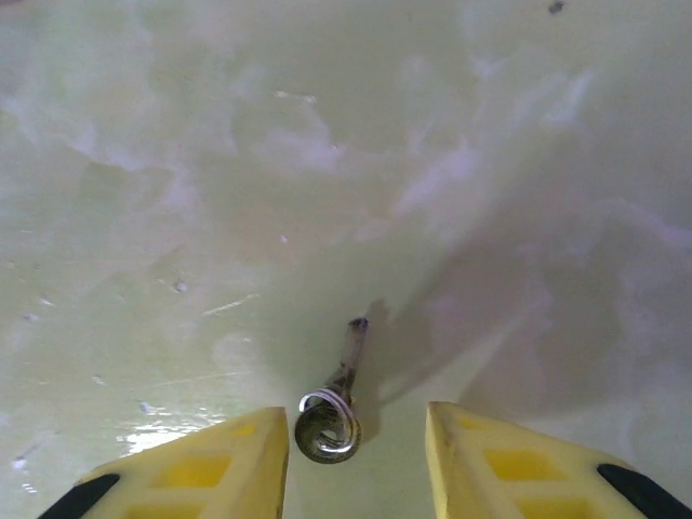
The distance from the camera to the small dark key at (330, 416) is 9 cm.
